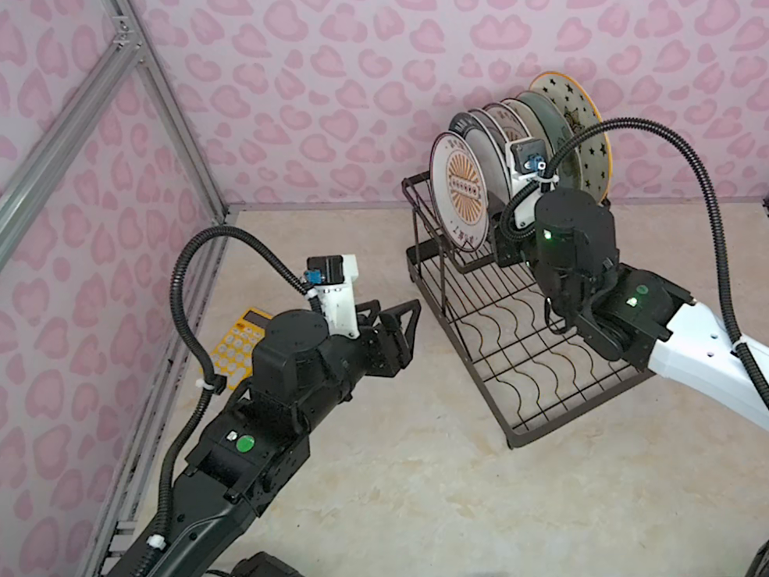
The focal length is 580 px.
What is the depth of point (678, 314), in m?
0.52
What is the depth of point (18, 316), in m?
0.74
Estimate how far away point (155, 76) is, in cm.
99.9
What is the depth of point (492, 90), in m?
1.07
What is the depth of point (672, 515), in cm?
83.9
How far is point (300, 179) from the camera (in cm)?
121.5
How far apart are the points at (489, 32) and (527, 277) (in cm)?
43.3
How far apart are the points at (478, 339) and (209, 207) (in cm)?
65.7
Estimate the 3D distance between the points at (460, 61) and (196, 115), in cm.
50.7
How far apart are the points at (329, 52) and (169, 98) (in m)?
0.30
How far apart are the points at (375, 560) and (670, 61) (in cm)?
92.3
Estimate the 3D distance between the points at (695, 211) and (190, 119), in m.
1.02
